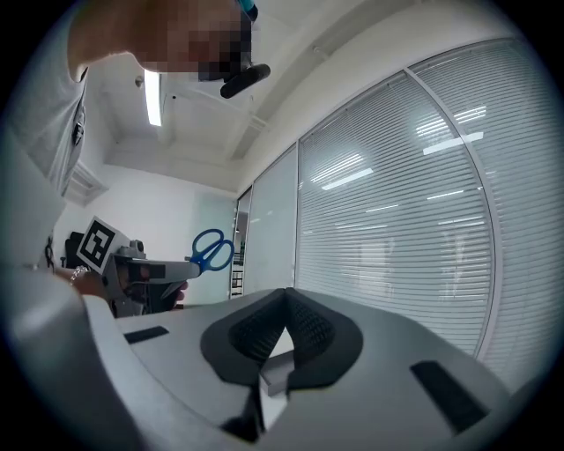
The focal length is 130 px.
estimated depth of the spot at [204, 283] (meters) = 2.09
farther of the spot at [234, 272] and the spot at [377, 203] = spot at [234, 272]
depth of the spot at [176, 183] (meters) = 2.05
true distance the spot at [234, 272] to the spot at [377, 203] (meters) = 2.53
